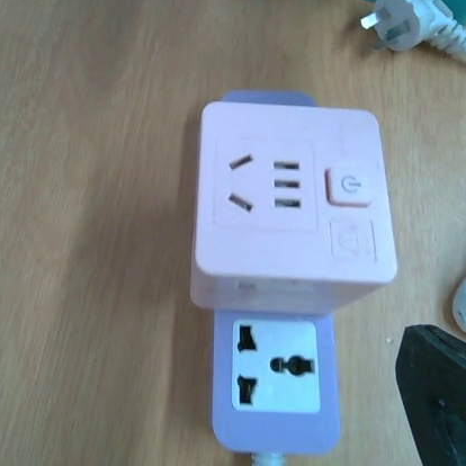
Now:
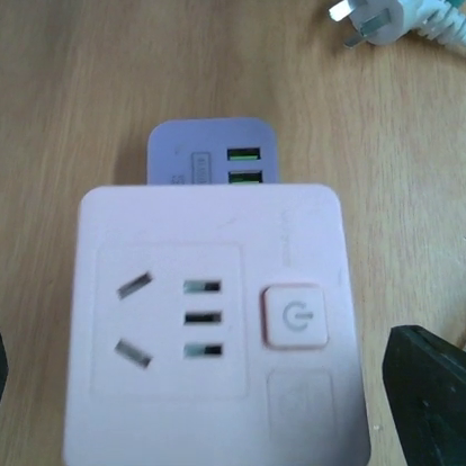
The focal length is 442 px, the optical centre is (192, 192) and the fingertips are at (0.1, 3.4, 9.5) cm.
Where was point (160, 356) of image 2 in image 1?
[258, 205]
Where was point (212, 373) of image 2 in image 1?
[293, 216]
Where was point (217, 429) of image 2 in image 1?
[297, 249]
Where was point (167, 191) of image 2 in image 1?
[262, 108]
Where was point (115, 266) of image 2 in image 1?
[227, 149]
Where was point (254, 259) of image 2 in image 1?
[321, 151]
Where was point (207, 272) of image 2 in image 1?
[289, 157]
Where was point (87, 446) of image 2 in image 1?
[211, 253]
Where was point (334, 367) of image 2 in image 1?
[374, 218]
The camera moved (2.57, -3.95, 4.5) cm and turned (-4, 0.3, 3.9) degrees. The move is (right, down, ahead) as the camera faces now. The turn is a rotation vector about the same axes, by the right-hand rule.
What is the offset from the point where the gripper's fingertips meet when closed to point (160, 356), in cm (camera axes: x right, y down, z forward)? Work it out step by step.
In image 1: (258, 205)
Lens distortion: small
With the camera's turn undone = (258, 205) rotated by (4, -0.3, -3.9) degrees = (255, 170)
Parallax in y = 170 - 356 = -186 px
Pixels from centre = 170 - 192 = -22 px
Depth = (focal length * move down - pixels from centre * move ahead) / parallax = (442 * (-3.95) - (-22) * 4.5) / (-186) = (-1745.9 - (-99)) / (-186) = -1646.9 / (-186) = 8.9 cm
Right of the camera = (x - centre x) * depth / focal length = (160 - 192) * 8.9 / 442 = -0.6 cm
Down from the camera = (y - centre y) * depth / focal length = (356 - 192) * 8.9 / 442 = 3.3 cm
From the fingertips = (right, down, depth) - fingertips = (-0.6, 3.3, 8.9) - (0.1, 3.4, 9.5) = (-0.7, -0.1, -0.6) cm
Between the fingers? yes
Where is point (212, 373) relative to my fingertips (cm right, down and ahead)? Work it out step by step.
In image 1: (293, 216)
Lens distortion: small
With the camera's turn undone = (293, 216) rotated by (4, -0.3, -3.9) degrees = (291, 178)
Parallax in y = 178 - 373 = -195 px
Pixels from centre = 178 - 192 = -14 px
Depth = (focal length * move down - pixels from centre * move ahead) / parallax = (442 * (-3.95) - (-14) * 4.5) / (-195) = (-1745.9 - (-63)) / (-195) = -1682.9 / (-195) = 8.6 cm
Right of the camera = (x - centre x) * depth / focal length = (212 - 192) * 8.6 / 442 = 0.4 cm
Down from the camera = (y - centre y) * depth / focal length = (373 - 192) * 8.6 / 442 = 3.5 cm
From the fingertips = (right, down, depth) - fingertips = (0.4, 3.5, 8.6) - (0.1, 3.4, 9.5) = (0.3, 0.1, -0.9) cm
Between the fingers? yes
